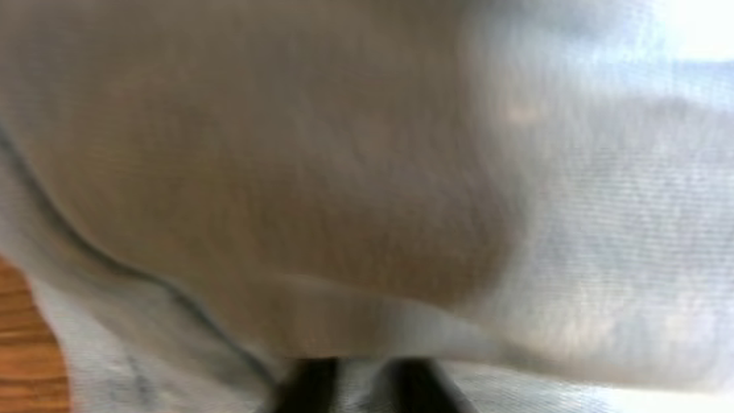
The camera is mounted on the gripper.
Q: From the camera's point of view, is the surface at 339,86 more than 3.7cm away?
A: yes
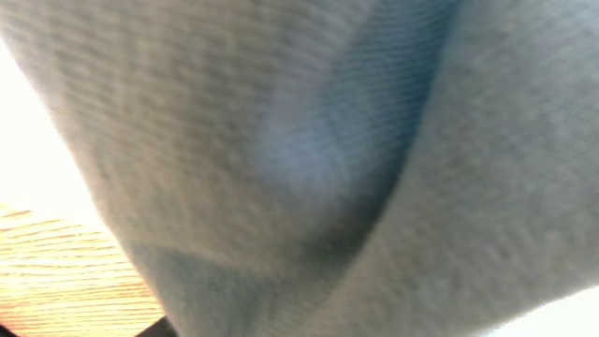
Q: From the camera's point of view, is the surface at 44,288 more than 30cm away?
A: no
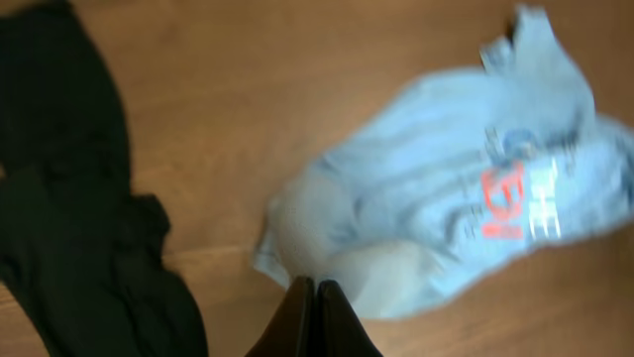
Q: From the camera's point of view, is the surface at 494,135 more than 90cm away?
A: no
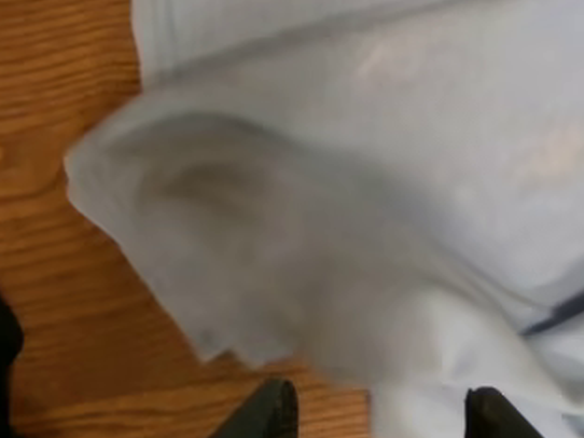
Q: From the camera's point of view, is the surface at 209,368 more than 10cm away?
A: yes
